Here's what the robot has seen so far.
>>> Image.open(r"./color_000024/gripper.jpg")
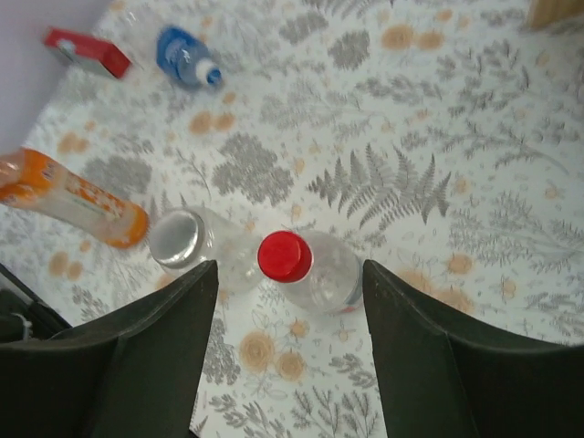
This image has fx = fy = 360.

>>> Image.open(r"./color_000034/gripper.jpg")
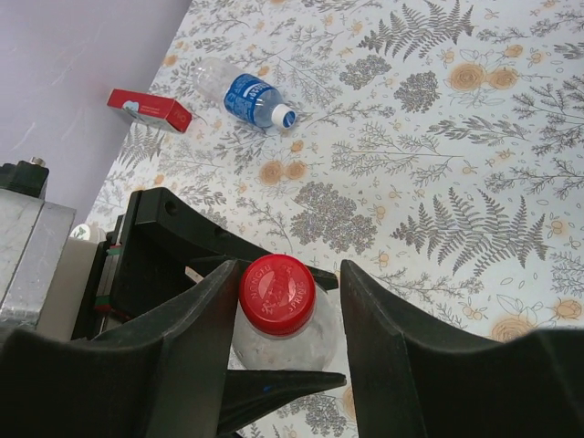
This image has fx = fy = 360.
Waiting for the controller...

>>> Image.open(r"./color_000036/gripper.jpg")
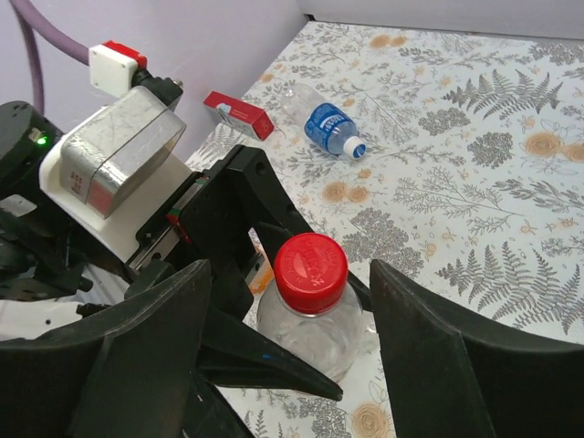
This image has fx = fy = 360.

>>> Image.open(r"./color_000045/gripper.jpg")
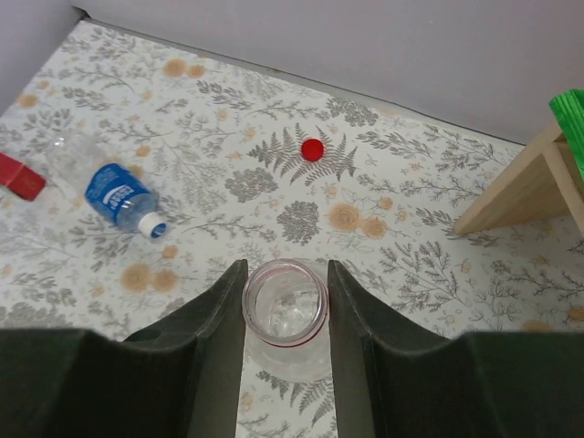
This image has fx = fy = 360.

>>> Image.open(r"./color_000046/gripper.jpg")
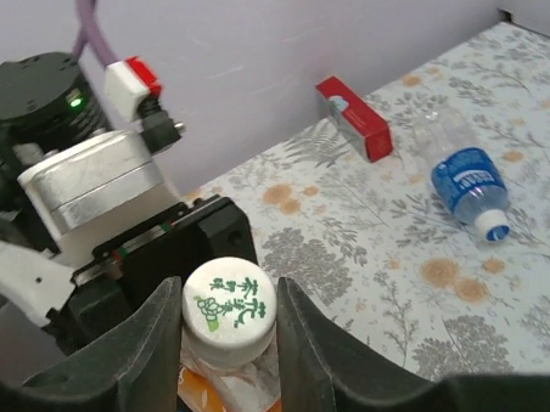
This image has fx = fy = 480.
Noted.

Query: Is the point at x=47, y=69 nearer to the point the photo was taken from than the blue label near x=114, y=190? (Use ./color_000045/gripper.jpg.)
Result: No
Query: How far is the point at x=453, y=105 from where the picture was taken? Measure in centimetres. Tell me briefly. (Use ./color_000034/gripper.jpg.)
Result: Roughly 44.5 centimeters from the viewpoint.
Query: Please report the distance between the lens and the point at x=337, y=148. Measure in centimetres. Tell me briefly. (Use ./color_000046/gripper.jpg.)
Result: I'd estimate 76.5 centimeters.
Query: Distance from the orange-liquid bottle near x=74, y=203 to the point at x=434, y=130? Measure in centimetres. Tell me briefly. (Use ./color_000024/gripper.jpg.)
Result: Looks like 40.1 centimeters.
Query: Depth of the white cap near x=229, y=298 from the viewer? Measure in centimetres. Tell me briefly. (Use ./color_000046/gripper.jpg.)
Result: The depth is 12.8 centimeters.
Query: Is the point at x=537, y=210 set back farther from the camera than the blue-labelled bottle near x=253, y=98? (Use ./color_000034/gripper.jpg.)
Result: No
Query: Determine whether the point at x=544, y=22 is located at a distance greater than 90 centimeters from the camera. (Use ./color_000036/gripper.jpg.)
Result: No
